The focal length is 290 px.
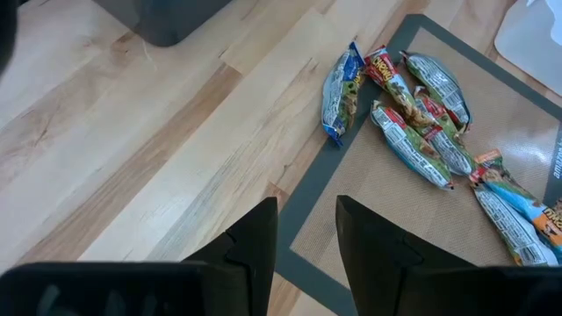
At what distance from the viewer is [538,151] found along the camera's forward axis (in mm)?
384

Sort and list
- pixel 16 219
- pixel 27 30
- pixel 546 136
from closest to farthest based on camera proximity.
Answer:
pixel 16 219 → pixel 27 30 → pixel 546 136

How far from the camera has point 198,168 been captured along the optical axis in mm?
280

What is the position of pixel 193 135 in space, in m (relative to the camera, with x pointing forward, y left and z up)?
(0.290, 0.091, 0.026)

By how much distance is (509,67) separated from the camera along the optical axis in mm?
428

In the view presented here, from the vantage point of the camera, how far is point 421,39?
1.334 feet

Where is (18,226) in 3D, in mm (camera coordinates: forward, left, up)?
(233, 219, -54)

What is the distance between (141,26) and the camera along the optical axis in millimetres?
292

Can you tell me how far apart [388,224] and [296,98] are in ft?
0.876

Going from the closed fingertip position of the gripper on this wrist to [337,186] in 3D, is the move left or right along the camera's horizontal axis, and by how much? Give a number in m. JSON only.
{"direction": "right", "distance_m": 0.048}

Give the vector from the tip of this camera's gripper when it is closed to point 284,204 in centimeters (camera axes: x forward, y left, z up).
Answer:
(17.7, 0.9, -2.4)

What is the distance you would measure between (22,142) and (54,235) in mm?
92

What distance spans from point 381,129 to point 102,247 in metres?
0.311

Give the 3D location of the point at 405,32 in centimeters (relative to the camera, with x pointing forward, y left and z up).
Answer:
(40.4, -17.5, 18.3)

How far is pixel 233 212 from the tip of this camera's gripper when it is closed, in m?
0.177

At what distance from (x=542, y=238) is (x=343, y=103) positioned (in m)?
0.254

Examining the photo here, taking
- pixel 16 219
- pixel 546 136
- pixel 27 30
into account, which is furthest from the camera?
pixel 546 136

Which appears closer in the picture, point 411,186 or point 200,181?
point 200,181

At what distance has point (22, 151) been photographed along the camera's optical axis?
9.90 inches

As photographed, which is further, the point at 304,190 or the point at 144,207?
the point at 304,190

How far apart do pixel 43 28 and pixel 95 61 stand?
0.063 meters

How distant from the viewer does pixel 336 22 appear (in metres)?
0.382

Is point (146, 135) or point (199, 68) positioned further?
point (199, 68)

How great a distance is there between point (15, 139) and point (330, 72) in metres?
0.328

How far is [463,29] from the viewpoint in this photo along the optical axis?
434 millimetres

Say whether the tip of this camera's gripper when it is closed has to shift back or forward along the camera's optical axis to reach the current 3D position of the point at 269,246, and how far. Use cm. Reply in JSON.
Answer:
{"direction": "back", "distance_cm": 2.7}

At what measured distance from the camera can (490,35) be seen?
443 millimetres
